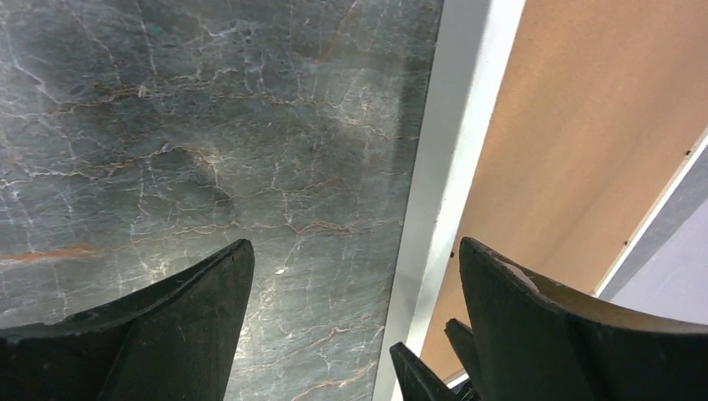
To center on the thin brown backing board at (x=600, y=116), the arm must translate right.
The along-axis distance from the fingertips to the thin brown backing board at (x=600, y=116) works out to 11.1 cm.
